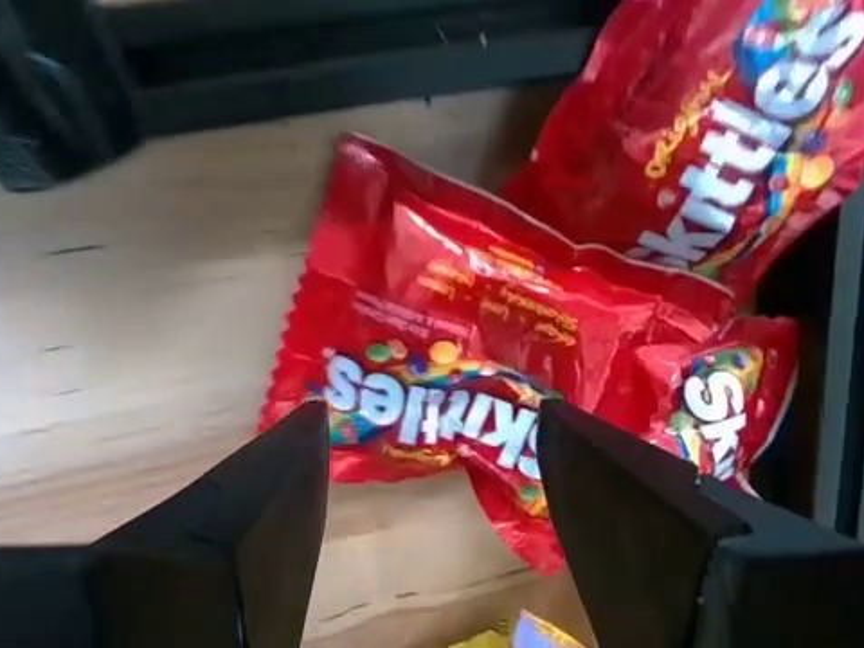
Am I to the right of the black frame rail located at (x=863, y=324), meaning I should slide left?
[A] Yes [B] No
[B]
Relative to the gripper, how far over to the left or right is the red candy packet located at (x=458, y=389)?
right by 0.4cm
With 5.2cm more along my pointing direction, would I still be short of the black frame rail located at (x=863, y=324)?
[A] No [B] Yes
[A]
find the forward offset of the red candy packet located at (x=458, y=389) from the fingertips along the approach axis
1.1cm
